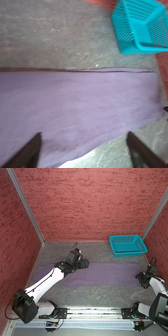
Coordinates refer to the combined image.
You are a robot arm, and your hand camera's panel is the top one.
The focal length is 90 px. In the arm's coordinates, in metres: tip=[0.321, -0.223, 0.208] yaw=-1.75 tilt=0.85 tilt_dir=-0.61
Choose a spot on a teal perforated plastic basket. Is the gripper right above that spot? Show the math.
Teal perforated plastic basket: at (125, 28)
Where the gripper would land: (53, 122)
Offset right in the image ≈ 0.247 m
Offset up in the image ≈ 0.331 m
Image right, in the arm's axes = (cos(yaw), sin(yaw)) = (cos(-1.75), sin(-1.75)) = (-0.178, -0.984)
Image up, in the arm's axes = (-sin(yaw), cos(yaw)) = (0.984, -0.178)
Move = offset right × image right + offset up × image up = 0.247 × (-0.178, -0.984) + 0.331 × (0.984, -0.178) = (0.282, -0.302) m
New position = tip + move = (0.321, -0.223) + (0.282, -0.302) = (0.603, -0.525) m
Length of the move = √(0.282² + (-0.302)²) = 0.413 m
Lined up (within 0.02 m)? 0.413 ≥ 0.02, so no
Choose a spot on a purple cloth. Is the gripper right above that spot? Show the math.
Purple cloth: at (52, 101)
Where the gripper would land: (53, 122)
Offset right in the image ≈ -0.006 m
Offset up in the image ≈ 0.053 m
Image right, in the arm's axes = (cos(yaw), sin(yaw)) = (cos(-1.75), sin(-1.75)) = (-0.178, -0.984)
Image up, in the arm's axes = (-sin(yaw), cos(yaw)) = (0.984, -0.178)
Move = offset right × image right + offset up × image up = -0.006 × (-0.178, -0.984) + 0.053 × (0.984, -0.178) = (0.053, -0.004) m
New position = tip + move = (0.321, -0.223) + (0.053, -0.004) = (0.374, -0.227) m
Length of the move = √(0.053² + (-0.004)²) = 0.053 m
Lined up (within 0.02 m)? 0.053 ≥ 0.02, so no
